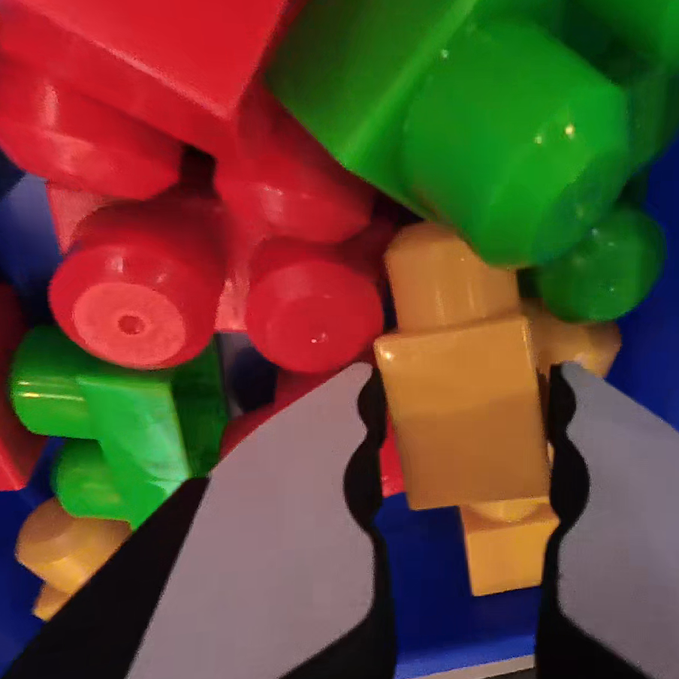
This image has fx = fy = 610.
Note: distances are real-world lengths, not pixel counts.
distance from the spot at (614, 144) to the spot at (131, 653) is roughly 7.9 cm
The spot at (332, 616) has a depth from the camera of 7.0 cm.
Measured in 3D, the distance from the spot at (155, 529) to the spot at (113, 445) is 6.9 cm.
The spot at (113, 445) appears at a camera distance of 15.2 cm.
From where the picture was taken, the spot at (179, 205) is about 12.6 cm away.
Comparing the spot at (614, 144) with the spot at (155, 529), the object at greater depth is the spot at (155, 529).
